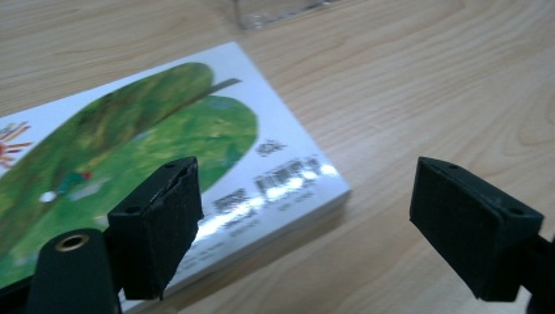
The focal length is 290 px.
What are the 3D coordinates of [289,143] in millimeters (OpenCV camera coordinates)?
(6, -7, 142)

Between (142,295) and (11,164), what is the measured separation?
12.3cm

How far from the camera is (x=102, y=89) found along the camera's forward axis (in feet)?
0.541

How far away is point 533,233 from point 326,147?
10.6 centimetres

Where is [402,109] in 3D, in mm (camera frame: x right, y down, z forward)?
(78, -30, 177)

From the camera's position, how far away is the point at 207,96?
0.160 meters

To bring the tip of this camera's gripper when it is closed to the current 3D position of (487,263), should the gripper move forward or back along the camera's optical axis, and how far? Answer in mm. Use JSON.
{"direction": "back", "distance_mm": 49}

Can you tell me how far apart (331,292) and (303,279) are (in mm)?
13

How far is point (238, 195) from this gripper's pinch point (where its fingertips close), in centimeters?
3.1

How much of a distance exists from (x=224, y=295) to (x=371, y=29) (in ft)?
0.708

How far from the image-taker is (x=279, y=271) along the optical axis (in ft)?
0.404

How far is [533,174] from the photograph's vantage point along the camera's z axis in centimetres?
15.0

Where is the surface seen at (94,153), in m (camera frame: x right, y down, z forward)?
(-0.091, -0.002, 0.140)

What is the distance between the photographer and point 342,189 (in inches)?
5.05

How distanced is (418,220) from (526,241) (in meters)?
0.030

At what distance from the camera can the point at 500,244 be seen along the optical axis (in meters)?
0.061

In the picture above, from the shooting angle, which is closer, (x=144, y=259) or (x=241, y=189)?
(x=144, y=259)

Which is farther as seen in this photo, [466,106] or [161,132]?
[466,106]

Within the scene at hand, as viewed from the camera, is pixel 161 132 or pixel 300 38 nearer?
pixel 161 132

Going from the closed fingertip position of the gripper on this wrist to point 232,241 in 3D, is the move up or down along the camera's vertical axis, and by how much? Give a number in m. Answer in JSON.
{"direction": "down", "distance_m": 0.027}

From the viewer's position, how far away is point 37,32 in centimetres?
22.4

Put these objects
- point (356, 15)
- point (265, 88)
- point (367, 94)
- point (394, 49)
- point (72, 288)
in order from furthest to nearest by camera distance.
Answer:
point (356, 15)
point (394, 49)
point (367, 94)
point (265, 88)
point (72, 288)

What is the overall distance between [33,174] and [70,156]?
17 mm

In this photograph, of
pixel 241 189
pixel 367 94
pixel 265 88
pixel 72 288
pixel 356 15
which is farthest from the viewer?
pixel 356 15

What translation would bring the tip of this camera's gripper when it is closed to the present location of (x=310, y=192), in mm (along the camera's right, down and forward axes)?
(5, 8, 13)

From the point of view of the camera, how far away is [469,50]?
21.1cm

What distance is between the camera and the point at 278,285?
0.120 metres
